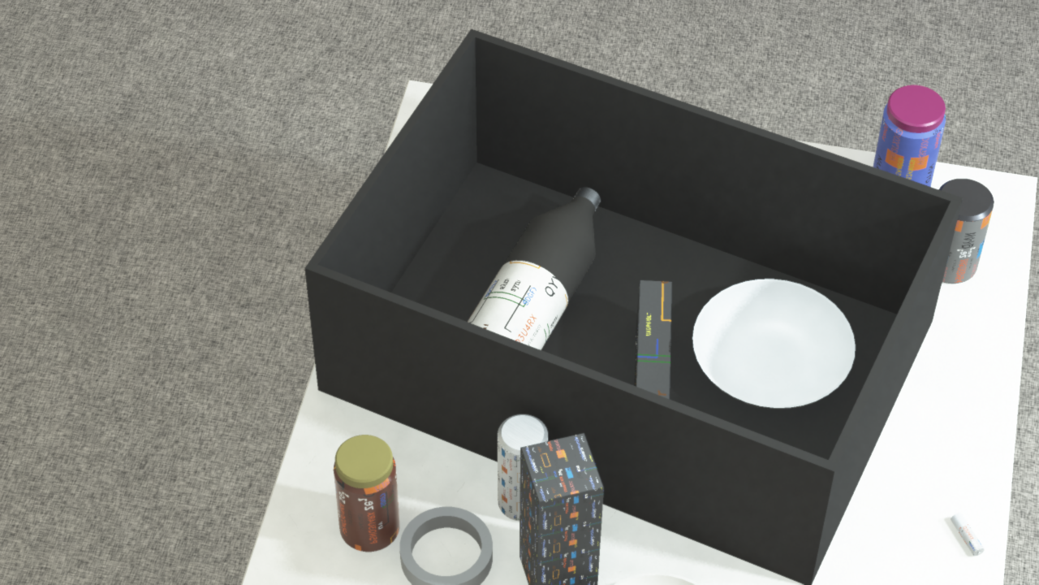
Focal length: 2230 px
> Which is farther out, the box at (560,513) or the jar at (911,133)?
the jar
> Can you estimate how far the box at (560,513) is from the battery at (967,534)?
0.48m
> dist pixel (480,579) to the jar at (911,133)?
0.74m
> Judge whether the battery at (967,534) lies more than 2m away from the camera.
yep
